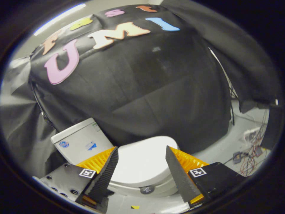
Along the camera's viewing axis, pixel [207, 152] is 54.5 cm out.
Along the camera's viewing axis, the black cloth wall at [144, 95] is 43.7 cm out.
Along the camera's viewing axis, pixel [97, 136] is 56.0 cm out.
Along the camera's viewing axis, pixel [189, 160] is 8.8 cm out.
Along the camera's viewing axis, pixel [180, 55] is 38.2 cm out.
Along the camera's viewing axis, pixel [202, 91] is 42.5 cm out.
